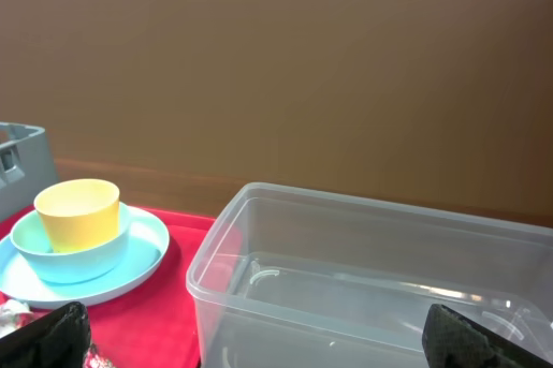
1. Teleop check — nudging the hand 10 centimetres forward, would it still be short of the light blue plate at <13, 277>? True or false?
true
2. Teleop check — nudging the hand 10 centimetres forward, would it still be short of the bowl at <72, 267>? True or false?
true
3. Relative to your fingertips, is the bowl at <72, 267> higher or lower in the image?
In the image, the bowl at <72, 267> appears higher than the fingertips.
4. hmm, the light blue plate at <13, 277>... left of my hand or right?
Easy: left.
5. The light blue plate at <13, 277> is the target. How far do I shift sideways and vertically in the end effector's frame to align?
It's 25.0 centimetres left and 15.5 centimetres down.
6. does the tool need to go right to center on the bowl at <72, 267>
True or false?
false
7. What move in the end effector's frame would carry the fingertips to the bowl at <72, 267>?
You'd move 17.5 centimetres left, 13.0 centimetres down and 19.4 centimetres forward.
